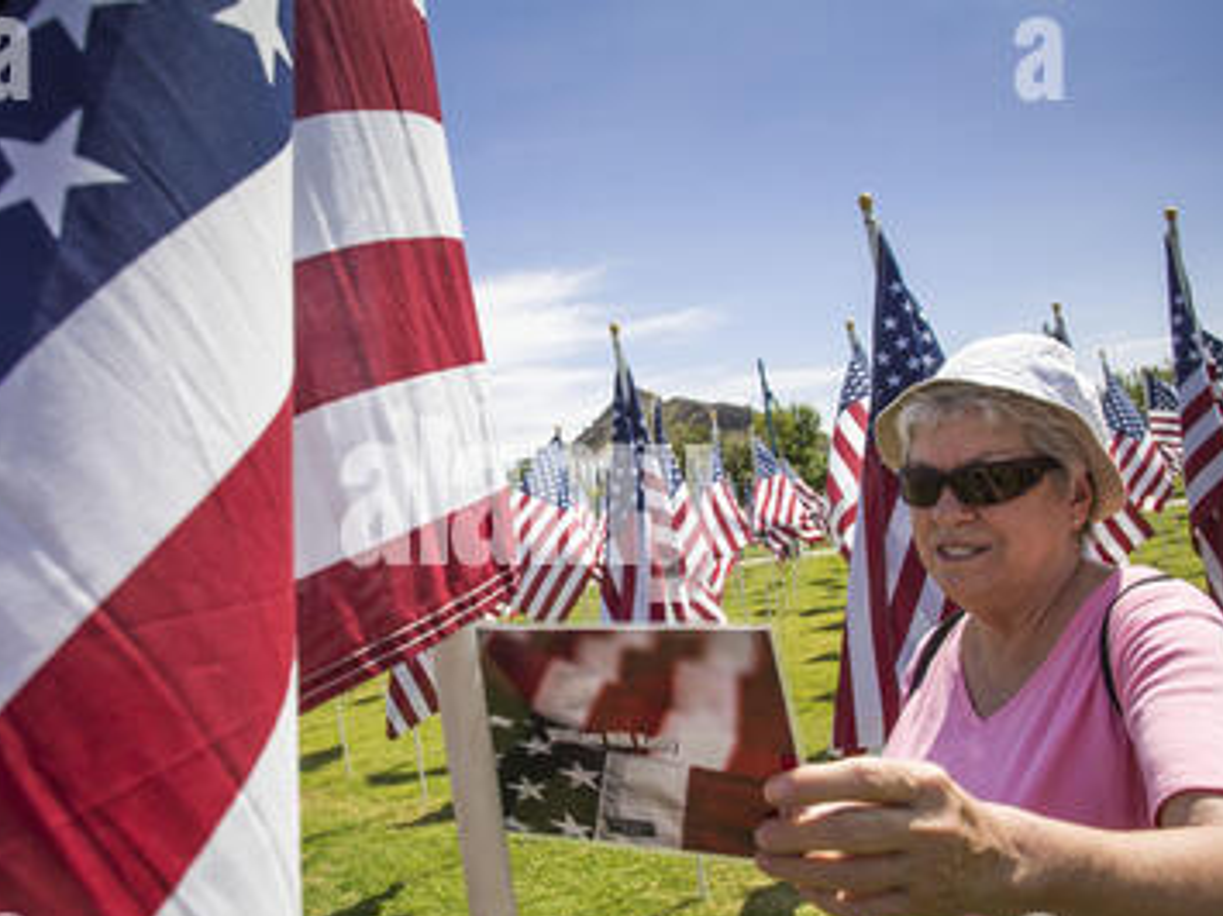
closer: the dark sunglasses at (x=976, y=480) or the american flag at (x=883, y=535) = The dark sunglasses
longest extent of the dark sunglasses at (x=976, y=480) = 15.9 cm
